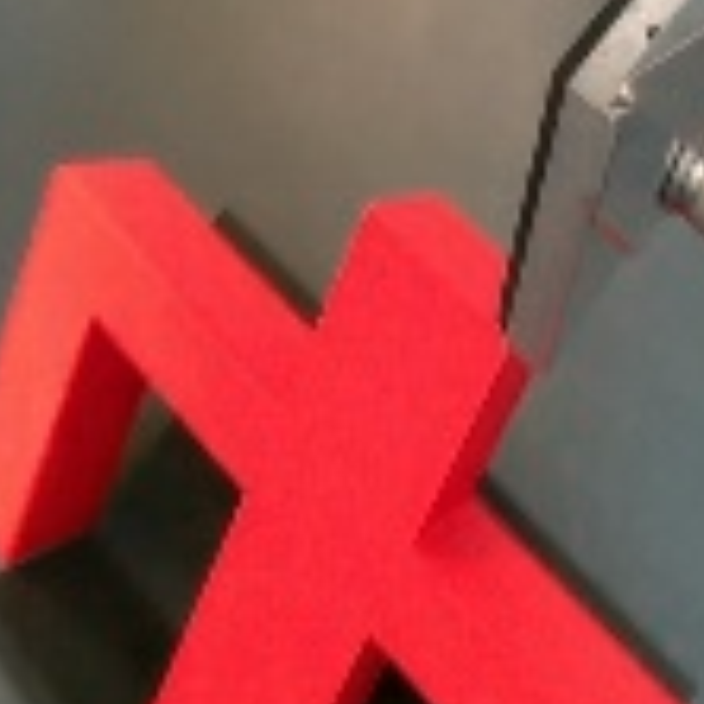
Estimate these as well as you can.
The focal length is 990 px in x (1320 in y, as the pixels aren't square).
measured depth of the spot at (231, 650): 18.9cm
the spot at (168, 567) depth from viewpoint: 23.9cm
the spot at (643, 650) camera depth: 18.8cm
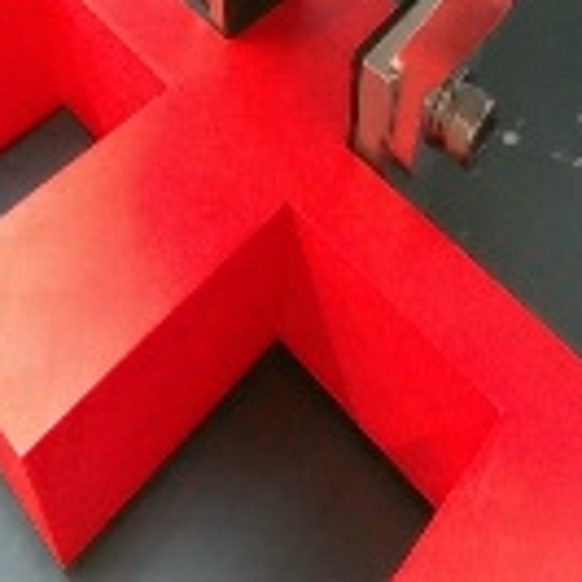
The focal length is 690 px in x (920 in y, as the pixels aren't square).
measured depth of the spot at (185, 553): 12.3cm
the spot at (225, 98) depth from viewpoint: 13.9cm
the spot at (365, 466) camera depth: 13.3cm
